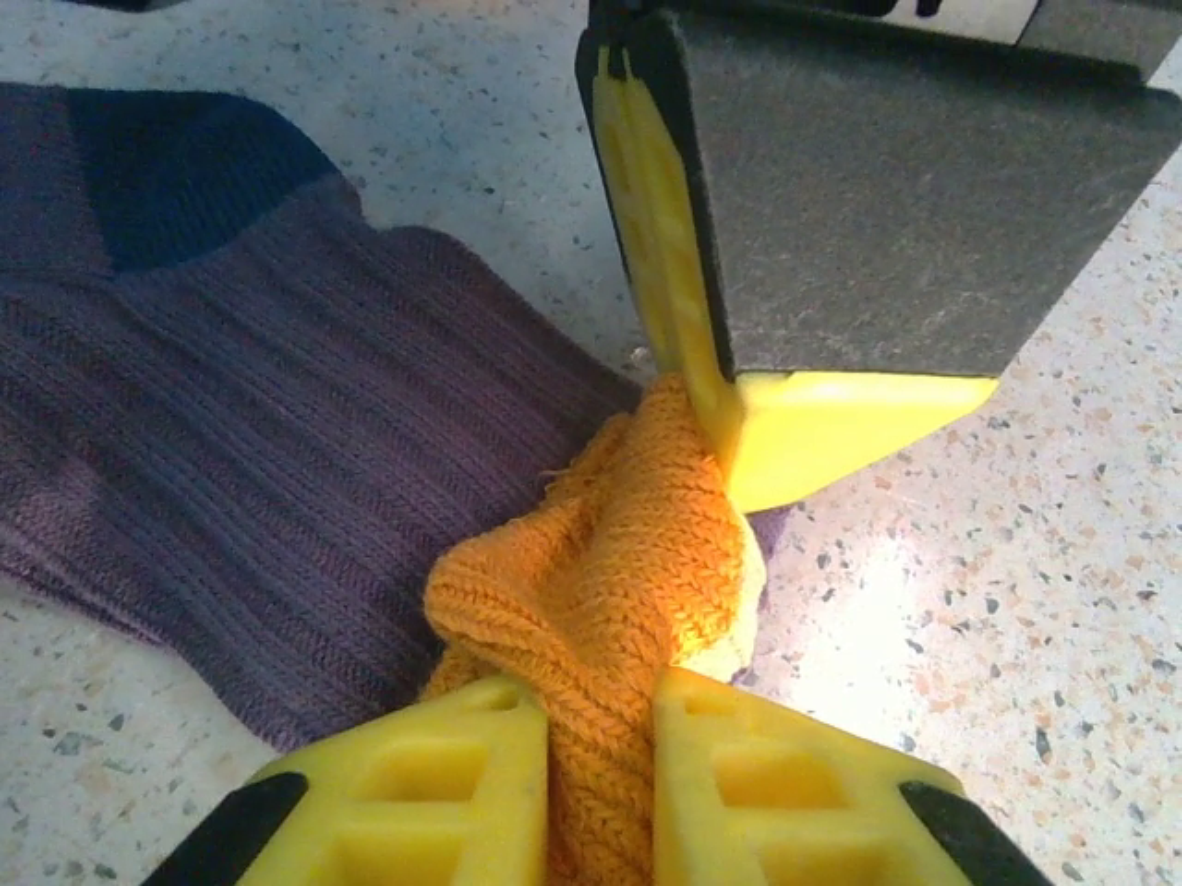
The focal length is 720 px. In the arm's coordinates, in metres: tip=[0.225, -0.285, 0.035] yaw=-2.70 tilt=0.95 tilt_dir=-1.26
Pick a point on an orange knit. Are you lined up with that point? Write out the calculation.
Orange knit: pixel (610, 554)
Going straight down, the gripper lands at: (600, 706)
Error right in the picture ≈ 0.001 m
Error up in the picture ≈ 0.017 m
Picture right, in the arm's axes = (cos(yaw), sin(yaw)) = (cos(-2.70), sin(-2.70)) = (-0.904, -0.427)
Picture up, in the arm's axes = (-sin(yaw), cos(yaw)) = (0.427, -0.904)
Move = error right × picture right + error up × picture up = 0.001 × (-0.904, -0.427) + 0.017 × (0.427, -0.904) = (0.006, -0.016) m
Target = tip + move = (0.225, -0.285) + (0.006, -0.016) = (0.231, -0.301) m
Length of the move = √(0.006² + (-0.016)²) = 0.017 m
Lined up (within 0.02 m)? 0.017 < 0.02, so yes
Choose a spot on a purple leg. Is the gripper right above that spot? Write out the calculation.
Purple leg: pixel (277, 480)
Going straight down, the gripper lands at: (600, 706)
Error right in the picture ≈ -0.052 m
Error up in the picture ≈ 0.038 m
Picture right, in the arm's axes = (cos(yaw), sin(yaw)) = (cos(-2.70), sin(-2.70)) = (-0.904, -0.427)
Picture up, in the arm's axes = (-sin(yaw), cos(yaw)) = (0.427, -0.904)
Move = error right × picture right + error up × picture up = -0.052 × (-0.904, -0.427) + 0.038 × (0.427, -0.904) = (0.063, -0.012) m
Target = tip + move = (0.225, -0.285) + (0.063, -0.012) = (0.288, -0.297) m
Length of the move = √(0.063² + (-0.012)²) = 0.064 m
Lined up (within 0.02 m)? 0.064 ≥ 0.02, so no
